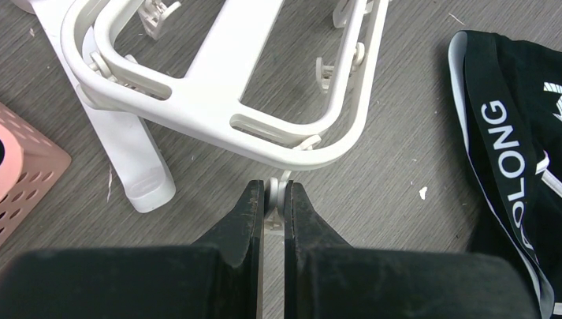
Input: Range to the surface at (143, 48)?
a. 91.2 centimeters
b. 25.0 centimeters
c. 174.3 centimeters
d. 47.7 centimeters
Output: b
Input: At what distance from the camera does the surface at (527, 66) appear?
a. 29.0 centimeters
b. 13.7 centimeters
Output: a
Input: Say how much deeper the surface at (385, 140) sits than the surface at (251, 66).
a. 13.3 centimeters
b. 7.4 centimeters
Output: a
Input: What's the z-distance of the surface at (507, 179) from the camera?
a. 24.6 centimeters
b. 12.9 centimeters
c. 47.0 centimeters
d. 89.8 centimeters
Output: a
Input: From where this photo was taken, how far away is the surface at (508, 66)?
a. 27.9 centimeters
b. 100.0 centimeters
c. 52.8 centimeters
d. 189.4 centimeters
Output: a
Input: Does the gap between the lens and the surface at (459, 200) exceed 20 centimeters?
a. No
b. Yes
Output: b
